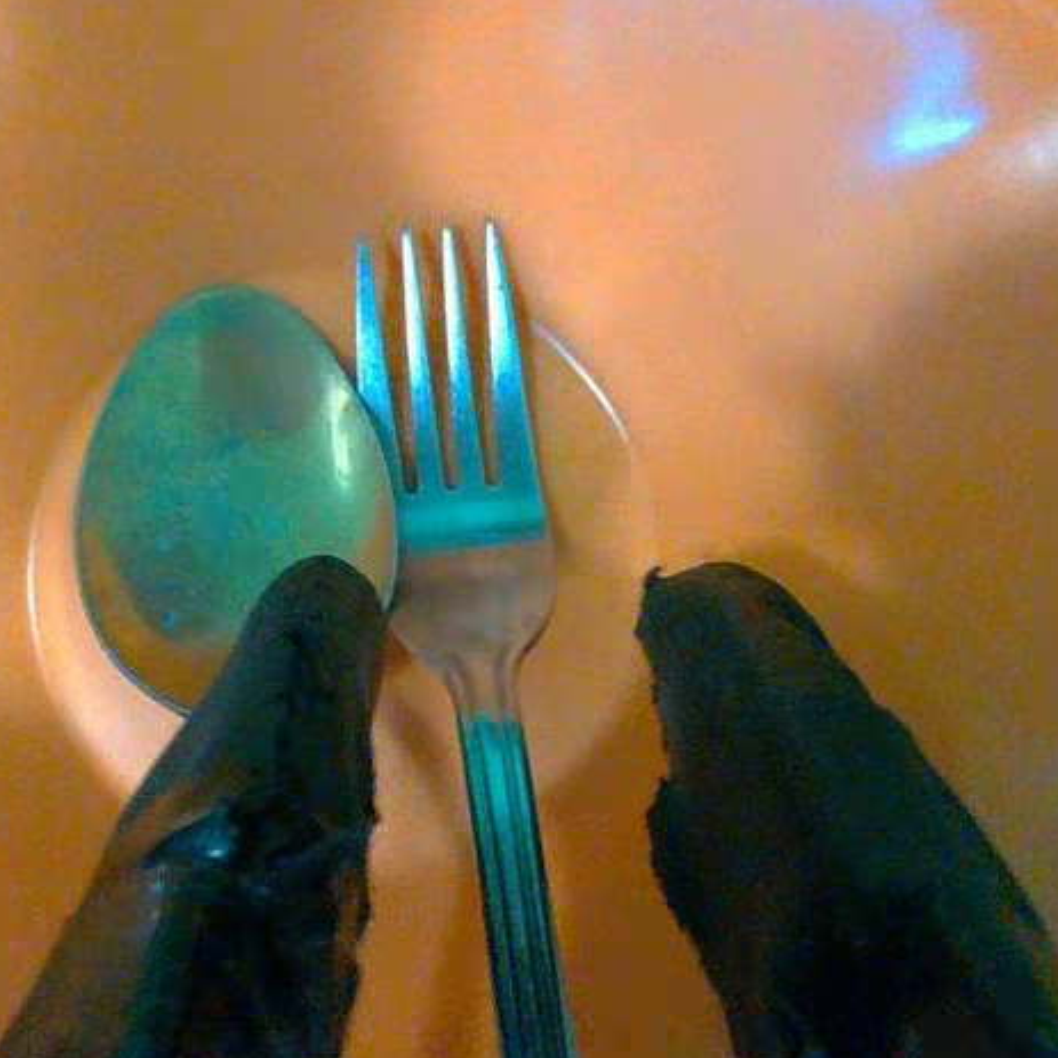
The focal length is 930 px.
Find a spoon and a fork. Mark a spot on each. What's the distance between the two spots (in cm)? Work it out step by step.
Spoon: pixel (236, 465), depth ≈ 12.2 cm
Fork: pixel (476, 572), depth ≈ 11.7 cm
Gap across the image ≈ 3.4 cm
Depth gap = 12.2 − 11.7 = 0.5 cm
Distance = √(gap across the image² + depth gap²) = √(3.4² + 0.5²) = 3.4 cm
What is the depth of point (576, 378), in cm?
12.8
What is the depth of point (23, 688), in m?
0.118
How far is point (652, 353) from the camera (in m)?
0.125
